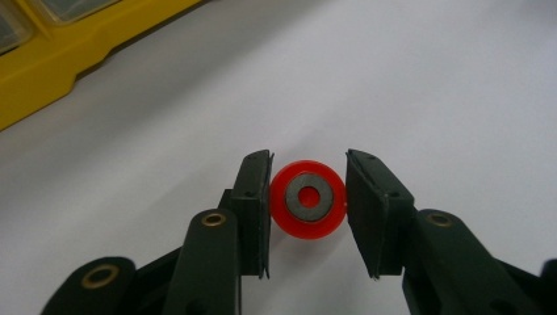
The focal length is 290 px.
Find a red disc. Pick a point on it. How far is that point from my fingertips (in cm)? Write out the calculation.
Where the fingertips would meet: pixel (303, 176), depth ≈ 11.4 cm
Red disc: pixel (302, 229), depth ≈ 9.0 cm
Forward = object depth - fingertip depth = 9.0 - 11.4 = -2.4 cm
Right of the fingertips ≈ -0.2 cm
Down from the fingertips ≈ 1.5 cm
Straight-line distance = sqrt(forward^2 + right^2 + down^2) = sqrt((-2.4)^2 + (-0.2)^2 + 1.5^2) = 2.8 cm
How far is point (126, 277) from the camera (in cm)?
5.8
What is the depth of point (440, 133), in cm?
15.7
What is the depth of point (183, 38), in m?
0.18
